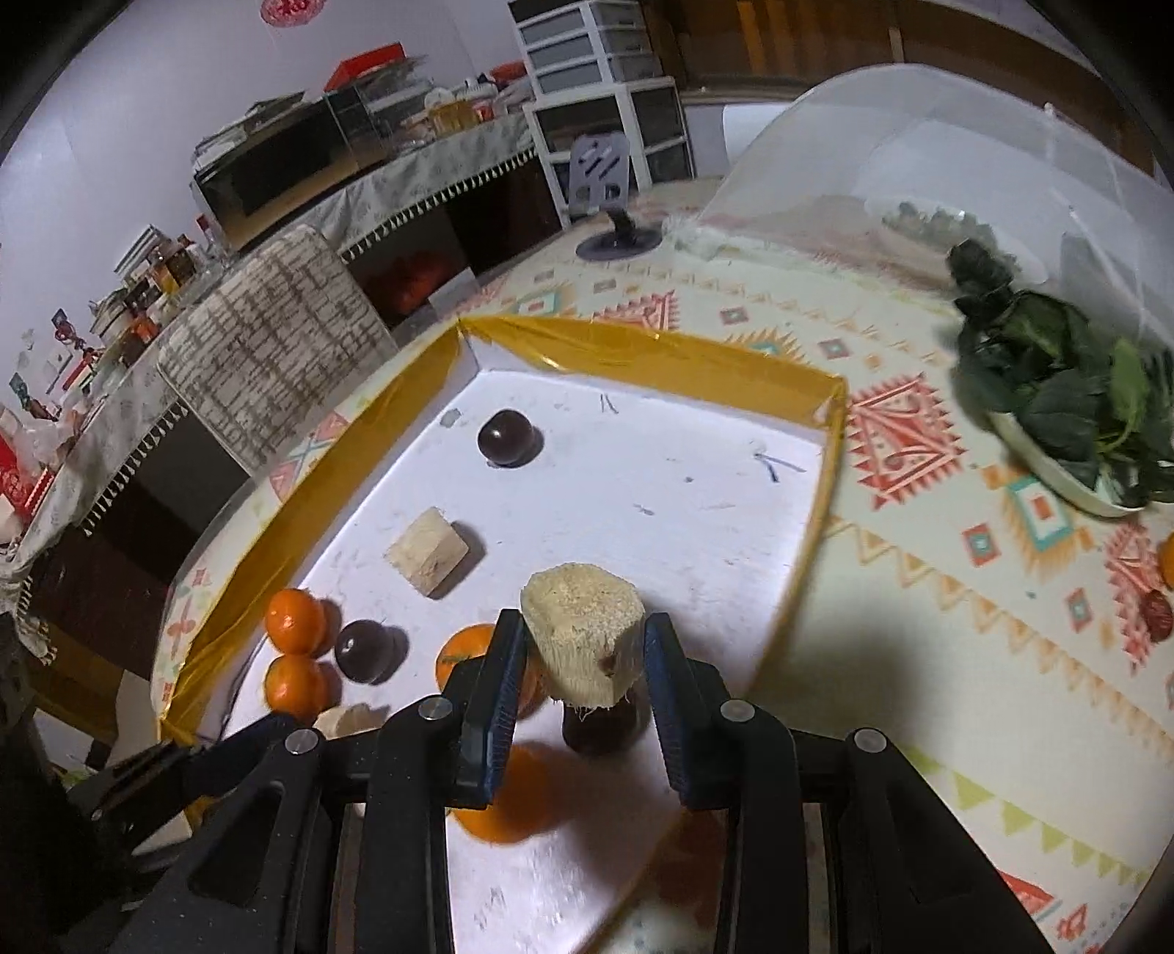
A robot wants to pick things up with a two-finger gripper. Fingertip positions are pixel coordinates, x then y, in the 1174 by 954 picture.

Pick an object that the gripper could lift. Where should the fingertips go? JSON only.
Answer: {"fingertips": [[468, 472], [555, 426]]}

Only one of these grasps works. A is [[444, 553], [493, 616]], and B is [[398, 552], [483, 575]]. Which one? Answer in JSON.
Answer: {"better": "B", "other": "finger_hits_object"}

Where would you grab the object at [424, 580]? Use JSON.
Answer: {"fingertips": [[384, 584], [495, 539]]}

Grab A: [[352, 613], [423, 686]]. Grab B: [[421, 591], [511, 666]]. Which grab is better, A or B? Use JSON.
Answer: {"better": "A", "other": "misses"}

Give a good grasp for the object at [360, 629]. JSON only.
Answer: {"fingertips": [[349, 610], [423, 701]]}

